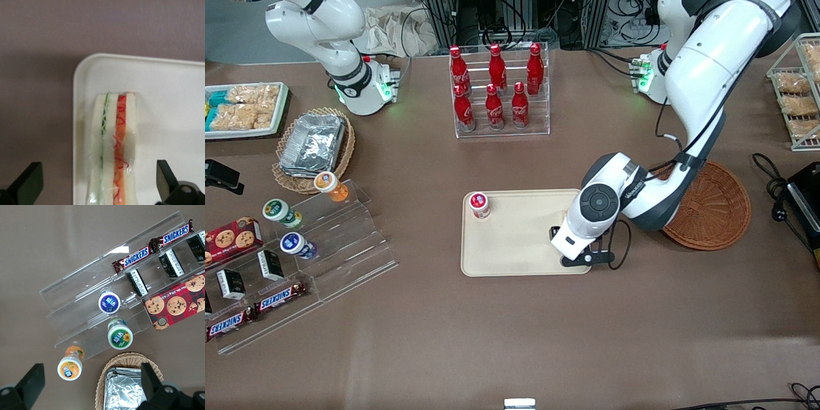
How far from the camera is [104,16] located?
224 mm

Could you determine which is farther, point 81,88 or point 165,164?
point 81,88

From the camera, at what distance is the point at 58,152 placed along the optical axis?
28.4 cm

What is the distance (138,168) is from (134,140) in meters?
0.078

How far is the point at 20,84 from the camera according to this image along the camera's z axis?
261 mm

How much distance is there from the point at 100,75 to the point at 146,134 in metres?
0.098

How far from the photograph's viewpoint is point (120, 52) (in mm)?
233

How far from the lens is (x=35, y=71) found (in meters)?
0.254

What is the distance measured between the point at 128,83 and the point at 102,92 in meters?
0.035

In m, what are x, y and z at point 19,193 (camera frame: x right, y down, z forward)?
(-0.047, 0.052, 0.117)

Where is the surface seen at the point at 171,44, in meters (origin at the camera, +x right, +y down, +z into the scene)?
(0.082, -0.069, 0.223)

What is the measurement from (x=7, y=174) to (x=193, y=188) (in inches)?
11.09

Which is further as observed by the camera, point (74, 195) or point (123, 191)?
point (74, 195)

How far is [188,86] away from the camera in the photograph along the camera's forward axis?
23.2cm

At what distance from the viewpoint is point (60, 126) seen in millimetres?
271

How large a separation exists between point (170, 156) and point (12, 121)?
0.725 ft

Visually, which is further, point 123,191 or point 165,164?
point 123,191

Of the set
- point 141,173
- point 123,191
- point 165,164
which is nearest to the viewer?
point 165,164

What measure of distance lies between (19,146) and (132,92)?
176 mm

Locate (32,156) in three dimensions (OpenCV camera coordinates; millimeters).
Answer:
(-99, 77, 291)

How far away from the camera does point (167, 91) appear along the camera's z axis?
0.237m

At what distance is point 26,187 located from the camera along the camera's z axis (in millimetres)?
125

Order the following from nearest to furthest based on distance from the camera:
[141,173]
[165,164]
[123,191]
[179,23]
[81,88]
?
[165,164]
[123,191]
[179,23]
[81,88]
[141,173]
